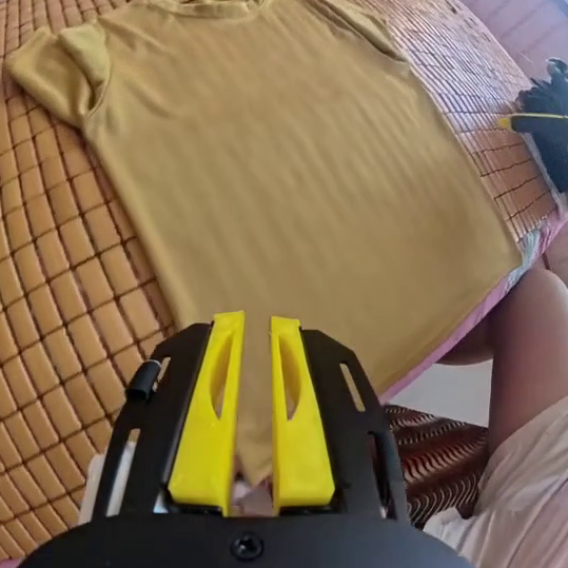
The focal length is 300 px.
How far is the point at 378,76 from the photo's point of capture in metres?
0.438

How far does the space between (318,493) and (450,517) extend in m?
0.456

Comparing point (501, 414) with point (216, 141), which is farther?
point (501, 414)

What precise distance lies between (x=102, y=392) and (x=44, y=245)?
159 mm

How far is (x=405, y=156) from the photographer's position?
40.6 centimetres

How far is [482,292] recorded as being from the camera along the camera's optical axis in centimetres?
40.6

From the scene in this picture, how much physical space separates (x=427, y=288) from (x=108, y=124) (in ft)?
1.441

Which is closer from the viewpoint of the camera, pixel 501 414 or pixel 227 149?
pixel 227 149

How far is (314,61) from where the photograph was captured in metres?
0.400

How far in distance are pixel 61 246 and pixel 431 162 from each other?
0.513 meters

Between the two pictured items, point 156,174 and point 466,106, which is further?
point 466,106

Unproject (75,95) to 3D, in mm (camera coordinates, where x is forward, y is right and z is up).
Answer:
(268, -249, 241)

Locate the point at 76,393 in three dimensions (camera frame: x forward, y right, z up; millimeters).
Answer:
(222, -194, -99)

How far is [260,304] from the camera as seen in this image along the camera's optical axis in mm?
293

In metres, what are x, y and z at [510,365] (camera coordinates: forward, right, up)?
(0.466, 0.443, -0.144)

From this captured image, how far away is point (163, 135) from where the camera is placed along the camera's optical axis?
297 millimetres

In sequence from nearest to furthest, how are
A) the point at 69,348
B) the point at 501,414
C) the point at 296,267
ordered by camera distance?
the point at 69,348 < the point at 296,267 < the point at 501,414

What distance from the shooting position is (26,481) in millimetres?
181

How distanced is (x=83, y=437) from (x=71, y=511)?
0.287 feet

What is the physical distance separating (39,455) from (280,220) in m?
0.353

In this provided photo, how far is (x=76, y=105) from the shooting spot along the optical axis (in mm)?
266

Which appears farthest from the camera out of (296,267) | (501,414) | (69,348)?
(501,414)

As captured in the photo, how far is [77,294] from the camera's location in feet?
0.789
